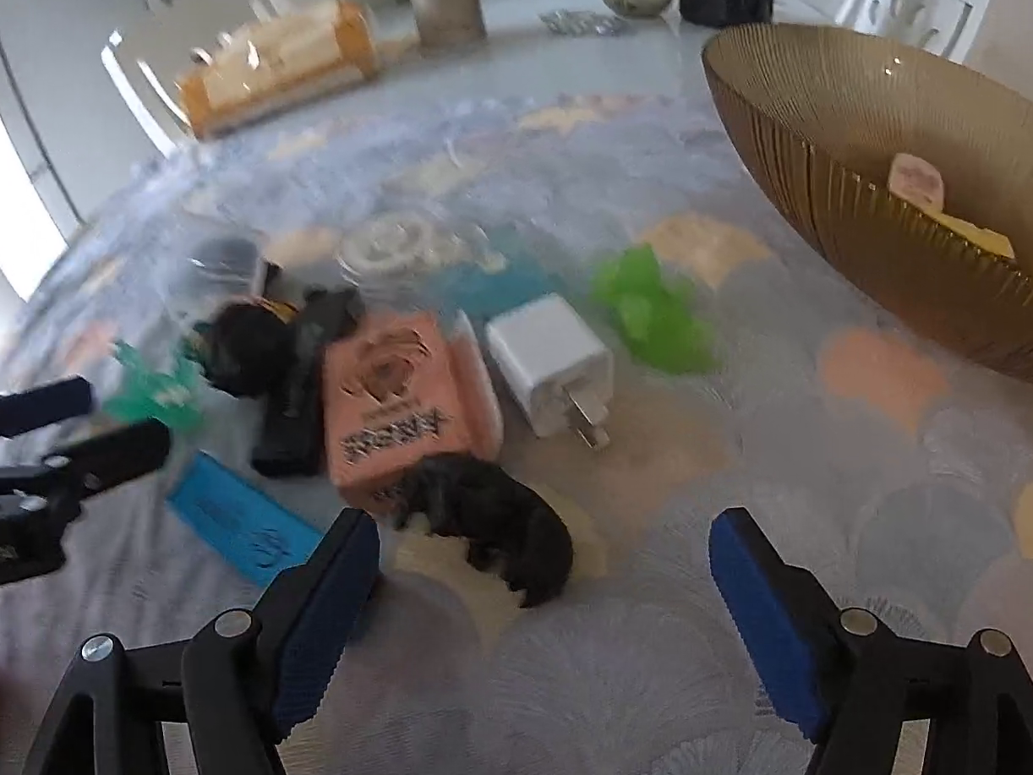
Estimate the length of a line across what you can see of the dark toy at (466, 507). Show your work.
Physical size: about 4.6 cm
Endpoints: (408, 471), (569, 573)
Size in pixels = sqrt((569 - 408)^2 + (573 - 471)^2) = 191 px
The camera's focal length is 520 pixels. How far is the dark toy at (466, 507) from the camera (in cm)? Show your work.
Depth = focal length * physical size / size in pixels = 520 * 4.6 / 191 = 12.5 cm
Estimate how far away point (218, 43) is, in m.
0.563
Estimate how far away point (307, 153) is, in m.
0.310
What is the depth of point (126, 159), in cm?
69.6
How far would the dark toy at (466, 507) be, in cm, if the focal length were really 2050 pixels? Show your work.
Depth = focal length * physical size / size in pixels = 2050 * 4.6 / 191 = 49.4 cm
